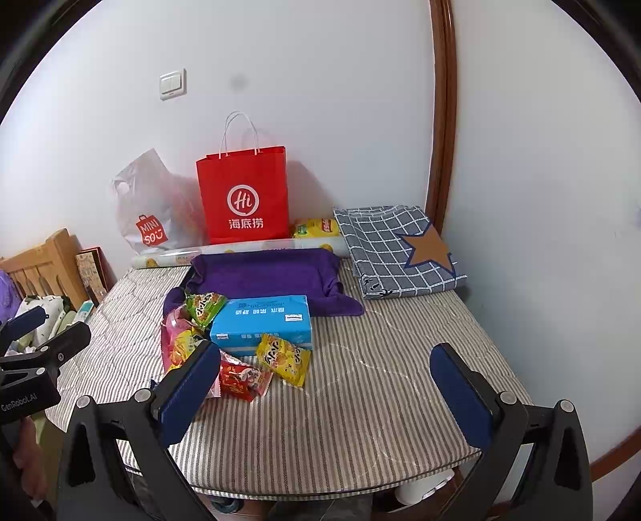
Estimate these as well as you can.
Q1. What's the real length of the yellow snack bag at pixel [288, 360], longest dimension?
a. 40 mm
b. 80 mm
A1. b

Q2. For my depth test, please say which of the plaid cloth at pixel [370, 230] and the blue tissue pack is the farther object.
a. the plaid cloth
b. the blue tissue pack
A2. a

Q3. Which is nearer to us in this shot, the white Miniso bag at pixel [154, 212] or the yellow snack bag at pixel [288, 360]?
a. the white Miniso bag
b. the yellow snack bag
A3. b

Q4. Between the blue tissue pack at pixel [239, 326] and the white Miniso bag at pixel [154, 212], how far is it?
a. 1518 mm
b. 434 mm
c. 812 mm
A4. b

